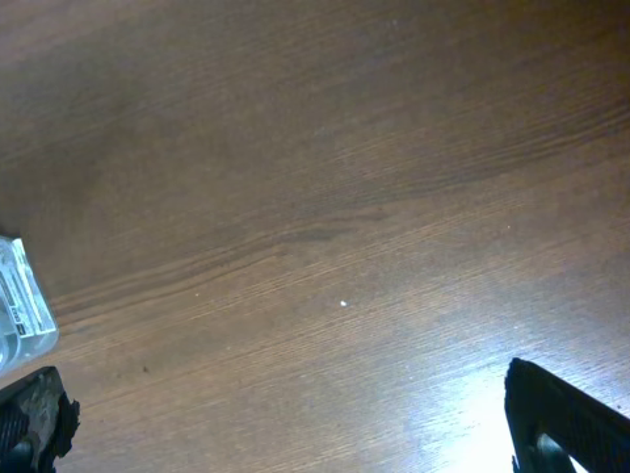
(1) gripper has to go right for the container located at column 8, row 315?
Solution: Nope.
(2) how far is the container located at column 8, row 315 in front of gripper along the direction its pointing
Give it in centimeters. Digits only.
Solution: 20
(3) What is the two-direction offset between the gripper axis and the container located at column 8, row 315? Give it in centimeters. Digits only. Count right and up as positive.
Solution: -20, -12
